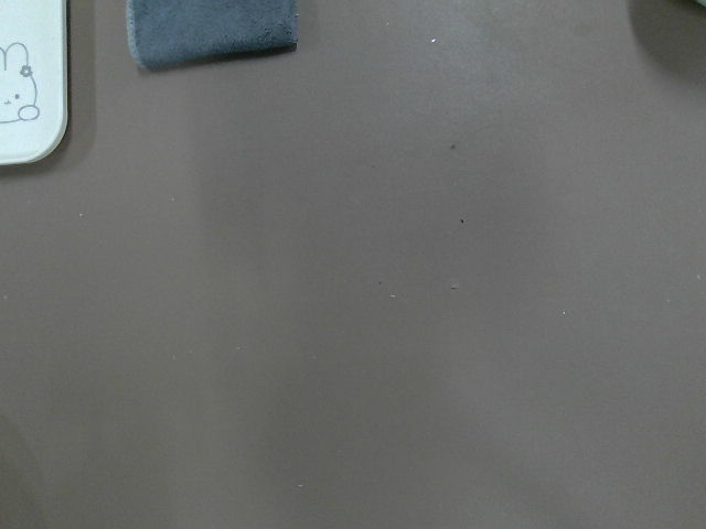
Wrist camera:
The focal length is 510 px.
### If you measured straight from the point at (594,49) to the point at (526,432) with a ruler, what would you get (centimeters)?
roughly 25.4cm

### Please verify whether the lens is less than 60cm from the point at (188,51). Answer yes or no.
yes

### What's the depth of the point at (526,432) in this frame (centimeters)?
roughly 33.0cm

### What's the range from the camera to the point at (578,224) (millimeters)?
roughly 330mm

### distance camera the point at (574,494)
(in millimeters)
roughly 324mm

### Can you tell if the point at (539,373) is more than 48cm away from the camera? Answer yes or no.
no

